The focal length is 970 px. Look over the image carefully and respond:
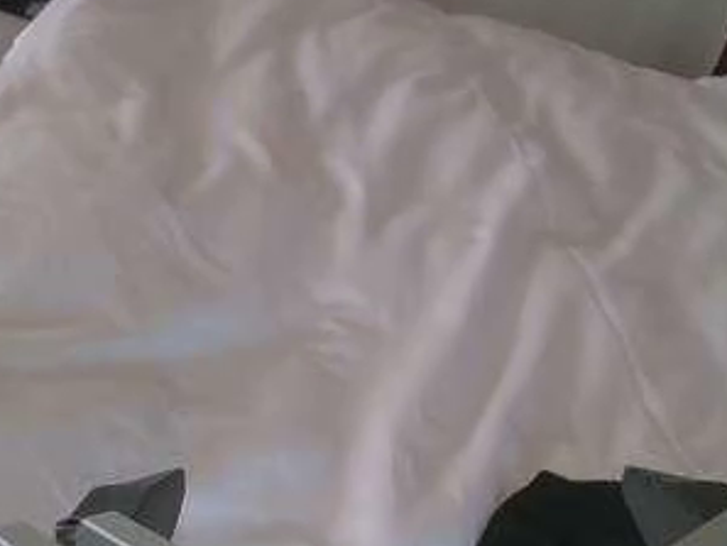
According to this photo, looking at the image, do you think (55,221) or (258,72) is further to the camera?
(258,72)

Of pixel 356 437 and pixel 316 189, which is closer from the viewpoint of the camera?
pixel 356 437

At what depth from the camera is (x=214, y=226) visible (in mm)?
633

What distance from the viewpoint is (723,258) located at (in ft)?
2.92

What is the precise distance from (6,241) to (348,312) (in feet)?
0.70

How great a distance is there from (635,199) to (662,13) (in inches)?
116.79

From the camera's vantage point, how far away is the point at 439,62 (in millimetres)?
1172

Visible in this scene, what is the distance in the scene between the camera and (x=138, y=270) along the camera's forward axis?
551 mm

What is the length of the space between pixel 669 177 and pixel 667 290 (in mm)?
325

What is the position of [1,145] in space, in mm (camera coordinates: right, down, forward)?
(-232, -82, 614)

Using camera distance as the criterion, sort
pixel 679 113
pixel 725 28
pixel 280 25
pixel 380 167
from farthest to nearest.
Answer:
pixel 725 28
pixel 679 113
pixel 280 25
pixel 380 167

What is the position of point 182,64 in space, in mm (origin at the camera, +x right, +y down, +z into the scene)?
(-171, -196, 907)

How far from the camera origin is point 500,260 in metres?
0.72

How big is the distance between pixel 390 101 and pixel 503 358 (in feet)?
1.50

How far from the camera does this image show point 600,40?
3.68 meters

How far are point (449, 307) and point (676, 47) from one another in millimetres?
3414

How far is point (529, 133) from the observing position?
3.408 feet

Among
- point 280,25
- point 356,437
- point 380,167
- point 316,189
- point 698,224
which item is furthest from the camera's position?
point 280,25

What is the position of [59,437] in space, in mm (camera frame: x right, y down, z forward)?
(-126, 68, 400)

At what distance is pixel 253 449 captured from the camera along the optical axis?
469 millimetres

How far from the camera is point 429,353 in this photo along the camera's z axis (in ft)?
1.93

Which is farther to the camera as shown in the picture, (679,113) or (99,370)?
(679,113)

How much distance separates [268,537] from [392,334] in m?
0.22
